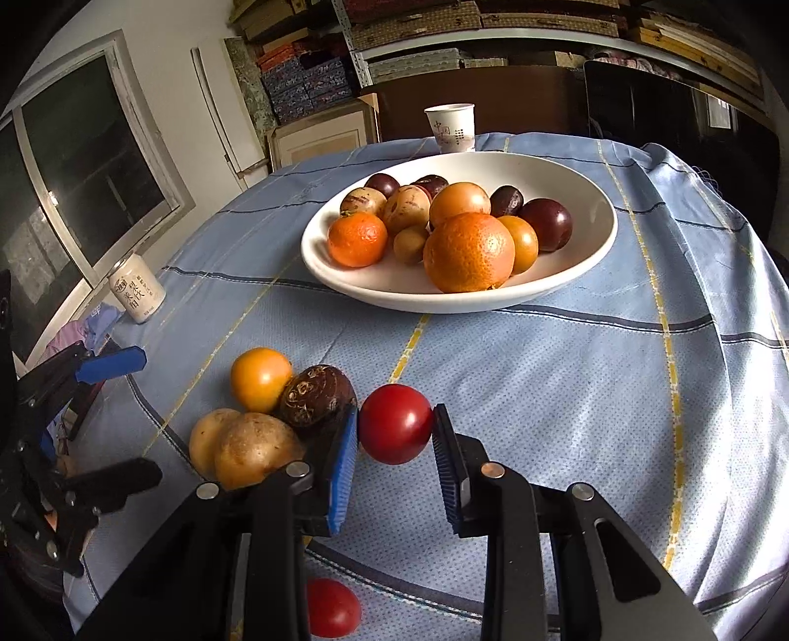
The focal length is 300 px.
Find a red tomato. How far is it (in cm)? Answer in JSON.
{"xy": [395, 417], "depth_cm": 11.1}
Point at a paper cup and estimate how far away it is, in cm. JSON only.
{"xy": [450, 121], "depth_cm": 33.5}
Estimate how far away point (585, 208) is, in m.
0.200
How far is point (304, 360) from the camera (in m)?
0.190
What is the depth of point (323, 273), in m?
0.187
